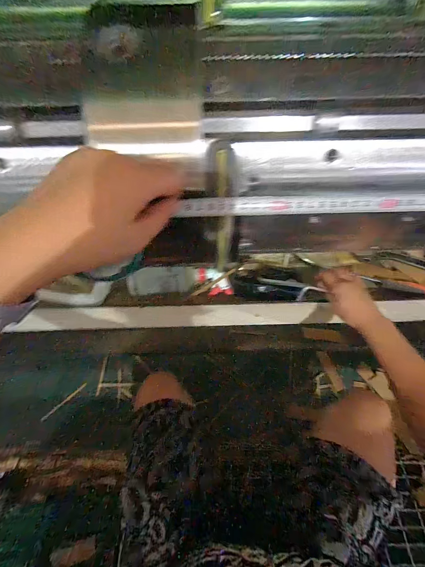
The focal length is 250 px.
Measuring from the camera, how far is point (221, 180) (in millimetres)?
216

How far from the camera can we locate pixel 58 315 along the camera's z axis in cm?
51.7

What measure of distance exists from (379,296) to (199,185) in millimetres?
576

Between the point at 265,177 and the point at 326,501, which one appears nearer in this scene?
the point at 265,177

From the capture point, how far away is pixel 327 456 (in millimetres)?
519

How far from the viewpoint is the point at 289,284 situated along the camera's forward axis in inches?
22.14

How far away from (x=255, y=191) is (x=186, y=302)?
0.389m

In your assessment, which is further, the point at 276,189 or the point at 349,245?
the point at 349,245

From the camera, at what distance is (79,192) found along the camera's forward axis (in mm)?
150

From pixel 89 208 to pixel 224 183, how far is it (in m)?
0.116

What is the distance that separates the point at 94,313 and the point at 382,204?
55.0cm

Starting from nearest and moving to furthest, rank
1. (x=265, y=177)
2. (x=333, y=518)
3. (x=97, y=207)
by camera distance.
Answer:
1. (x=97, y=207)
2. (x=265, y=177)
3. (x=333, y=518)

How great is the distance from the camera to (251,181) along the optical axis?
0.227m

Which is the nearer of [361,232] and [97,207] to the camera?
[97,207]

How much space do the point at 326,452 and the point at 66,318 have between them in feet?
2.002

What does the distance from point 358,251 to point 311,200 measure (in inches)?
18.93

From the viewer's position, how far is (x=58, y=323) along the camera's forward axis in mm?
523

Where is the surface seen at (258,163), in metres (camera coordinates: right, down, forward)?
(0.040, -0.106, 0.223)

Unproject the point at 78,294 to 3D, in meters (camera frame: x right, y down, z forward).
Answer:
(-0.275, 0.022, 0.518)

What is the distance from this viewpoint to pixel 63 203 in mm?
150

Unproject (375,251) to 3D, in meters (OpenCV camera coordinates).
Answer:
(0.396, -0.077, 0.613)

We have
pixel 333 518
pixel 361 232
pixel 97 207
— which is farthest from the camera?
pixel 361 232

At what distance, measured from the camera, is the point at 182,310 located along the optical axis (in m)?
0.599
